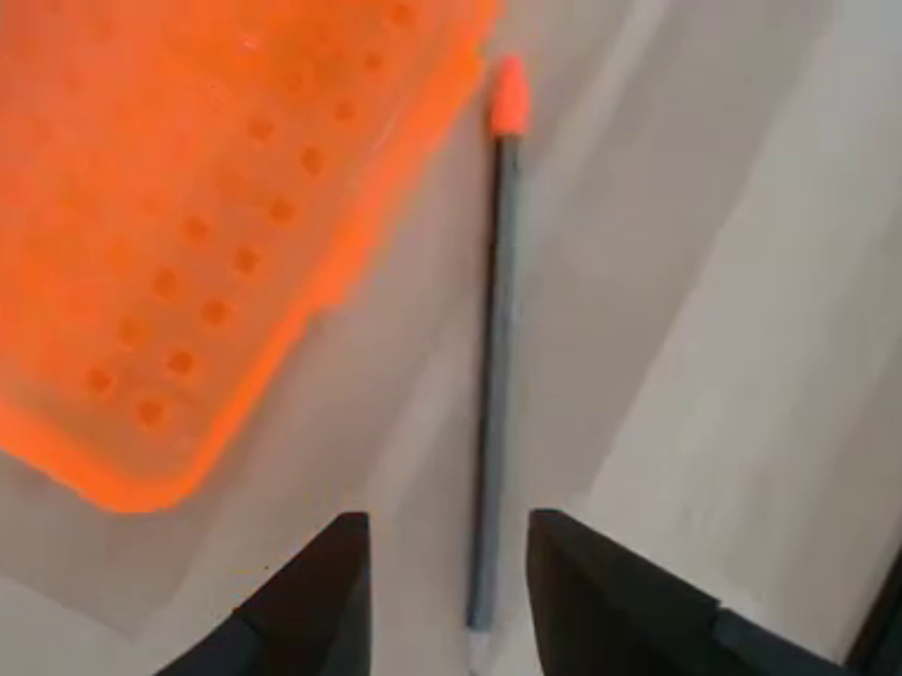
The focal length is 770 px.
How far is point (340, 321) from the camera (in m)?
0.225
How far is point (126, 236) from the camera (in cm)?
21.5
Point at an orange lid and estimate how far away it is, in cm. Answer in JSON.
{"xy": [98, 214], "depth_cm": 21.5}
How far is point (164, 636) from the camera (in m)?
0.220
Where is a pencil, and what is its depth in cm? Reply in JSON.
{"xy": [492, 359], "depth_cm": 22.7}
